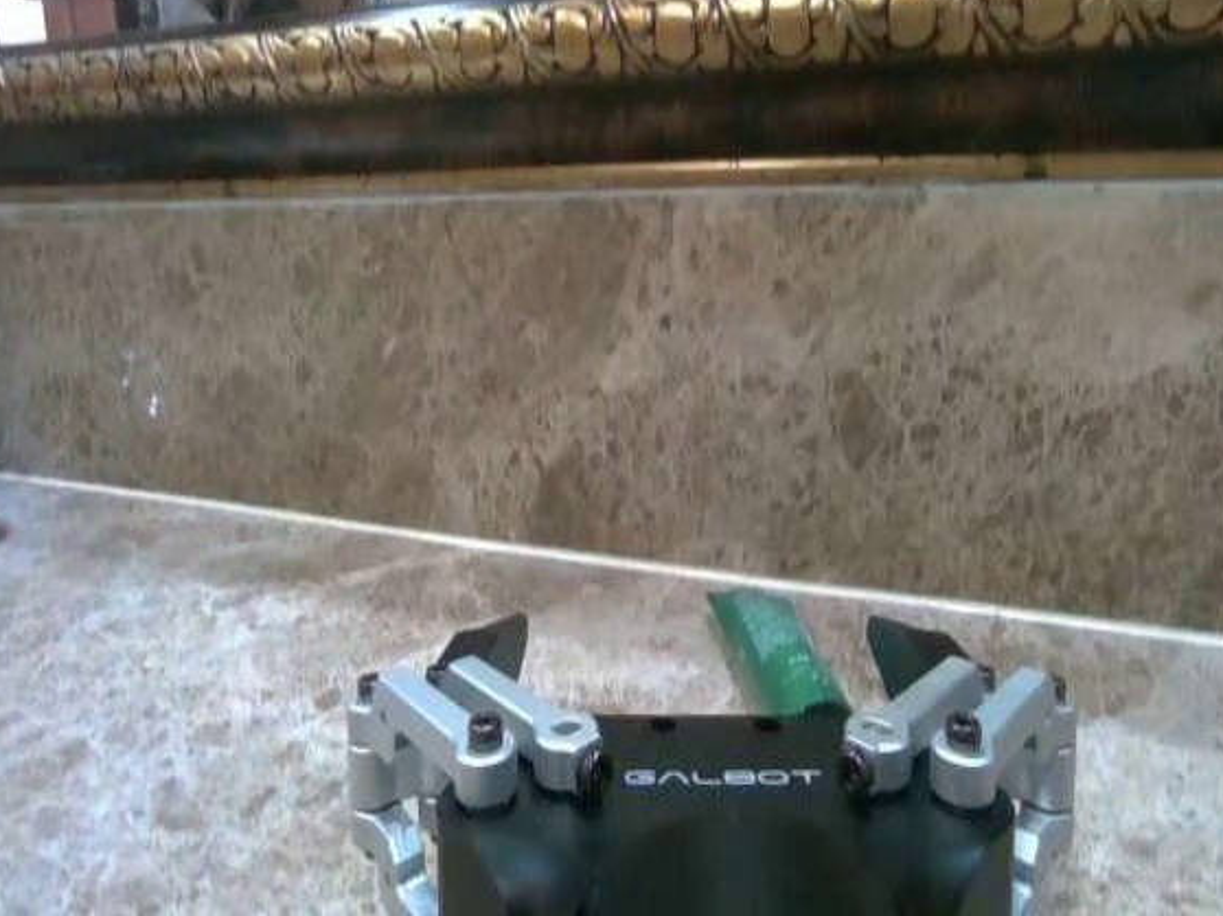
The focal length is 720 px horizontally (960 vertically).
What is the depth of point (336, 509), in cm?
36.3
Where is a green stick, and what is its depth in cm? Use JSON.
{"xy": [772, 651], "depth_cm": 23.4}
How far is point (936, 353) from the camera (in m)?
0.262
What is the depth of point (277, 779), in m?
0.230
